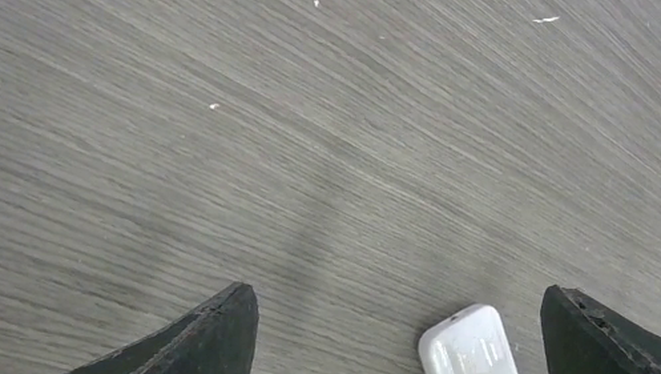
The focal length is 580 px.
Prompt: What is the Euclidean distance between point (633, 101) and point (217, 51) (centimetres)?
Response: They're about 29.2 centimetres apart.

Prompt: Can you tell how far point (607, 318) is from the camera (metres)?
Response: It's 0.112 metres away.

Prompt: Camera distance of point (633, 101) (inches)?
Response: Depth: 15.2 inches.

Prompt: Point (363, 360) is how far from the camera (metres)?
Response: I'd say 0.266 metres.

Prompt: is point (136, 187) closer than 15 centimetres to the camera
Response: nope

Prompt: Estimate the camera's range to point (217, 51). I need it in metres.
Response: Estimated at 0.256 metres.

